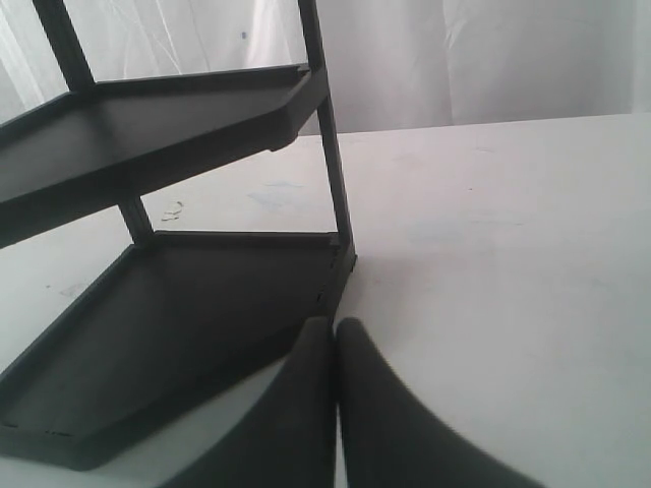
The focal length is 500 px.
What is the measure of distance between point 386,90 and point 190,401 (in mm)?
551

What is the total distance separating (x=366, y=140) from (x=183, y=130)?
0.40m

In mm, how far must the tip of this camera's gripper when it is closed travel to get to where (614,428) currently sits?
226

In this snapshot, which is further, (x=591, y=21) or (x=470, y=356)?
(x=591, y=21)

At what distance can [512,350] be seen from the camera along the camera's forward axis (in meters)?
0.33

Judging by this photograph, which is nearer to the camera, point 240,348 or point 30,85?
point 240,348

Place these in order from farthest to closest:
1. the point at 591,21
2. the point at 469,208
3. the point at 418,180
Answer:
the point at 591,21 → the point at 418,180 → the point at 469,208

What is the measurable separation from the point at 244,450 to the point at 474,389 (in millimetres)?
267

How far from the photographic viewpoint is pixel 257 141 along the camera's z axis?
289mm

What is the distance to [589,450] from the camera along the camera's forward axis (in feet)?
0.85

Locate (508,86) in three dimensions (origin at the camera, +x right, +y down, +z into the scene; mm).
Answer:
(254, -189, 698)

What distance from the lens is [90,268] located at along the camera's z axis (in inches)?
19.91

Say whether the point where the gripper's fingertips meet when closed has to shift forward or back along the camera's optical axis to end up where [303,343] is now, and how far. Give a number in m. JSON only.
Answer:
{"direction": "back", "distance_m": 0.019}

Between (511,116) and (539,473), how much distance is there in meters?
0.56

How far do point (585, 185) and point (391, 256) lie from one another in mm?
206

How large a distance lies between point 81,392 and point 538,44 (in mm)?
647

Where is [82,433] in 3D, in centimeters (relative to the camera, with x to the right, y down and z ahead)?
(-15.2, 13.2, 31.9)

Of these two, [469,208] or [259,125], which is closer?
[259,125]

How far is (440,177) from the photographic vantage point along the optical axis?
1.785 ft

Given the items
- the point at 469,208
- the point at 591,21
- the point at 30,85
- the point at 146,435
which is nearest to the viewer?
the point at 146,435

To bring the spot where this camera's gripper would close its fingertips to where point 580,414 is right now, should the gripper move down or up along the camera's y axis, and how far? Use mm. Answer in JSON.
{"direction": "down", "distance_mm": 72}

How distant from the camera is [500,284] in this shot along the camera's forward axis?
381 mm

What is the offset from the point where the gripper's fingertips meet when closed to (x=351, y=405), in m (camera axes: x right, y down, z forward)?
(0.003, -0.004, -0.039)

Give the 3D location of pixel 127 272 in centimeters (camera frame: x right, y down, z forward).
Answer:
(-18.5, 4.7, 47.4)

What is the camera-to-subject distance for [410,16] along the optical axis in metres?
0.69

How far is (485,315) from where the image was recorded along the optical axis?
35.5 centimetres

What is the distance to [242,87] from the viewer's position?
36.6cm
